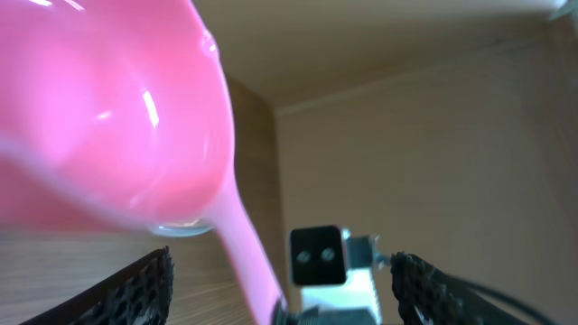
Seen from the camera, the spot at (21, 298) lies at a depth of 31.0 cm.
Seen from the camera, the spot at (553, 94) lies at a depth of 58.3 cm.
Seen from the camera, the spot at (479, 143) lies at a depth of 63.4 cm.
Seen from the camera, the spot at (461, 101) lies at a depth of 66.2 cm.
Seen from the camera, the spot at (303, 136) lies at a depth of 88.3 cm.
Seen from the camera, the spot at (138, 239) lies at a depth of 44.7 cm.
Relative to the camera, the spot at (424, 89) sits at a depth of 70.6 cm.
